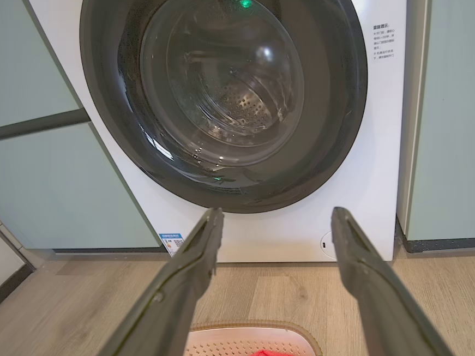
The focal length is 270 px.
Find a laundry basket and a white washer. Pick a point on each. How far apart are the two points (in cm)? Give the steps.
Laundry basket: at (221, 342), depth: about 48.7 cm
White washer: at (298, 5), depth: about 37.7 cm
Difference across the image: about 56.4 cm
Depth difference = 48.7 - 37.7 = 11.0 cm
Distance = sqrt(difference across the image^2 + depth difference^2) = sqrt(56.4^2 + 11.0^2) = 57.5 cm
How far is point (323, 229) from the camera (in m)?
0.632
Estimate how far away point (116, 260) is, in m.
0.909
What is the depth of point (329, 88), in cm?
42.9
